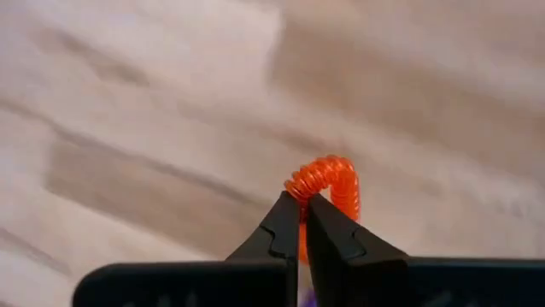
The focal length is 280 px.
Query: Relative to the orange spring keychain at column 327, row 185, how far back does the spot at column 96, row 225 sit, in centimeters? Just the number.
Result: 5.8
Query: Need depth of the spot at column 55, row 64 from the camera. Report lengths in centimeters. Just the number.
Result: 14.9
Query: Determine whether the spot at column 246, row 197 is positioned at a distance of less than 7.5 cm from the camera.
Result: no
Query: what depth is the spot at column 46, row 103 at
Report lengths in centimeters. Just the number.
Result: 15.5
Query: I'm trying to tell which is farther from the camera, the spot at column 399, row 91 or the spot at column 223, row 233.
Result: spot at column 223, row 233
Query: Between the spot at column 55, row 64 and the orange spring keychain at column 327, row 185, how far is it, in centimeters? Just the number.
Result: 15.6
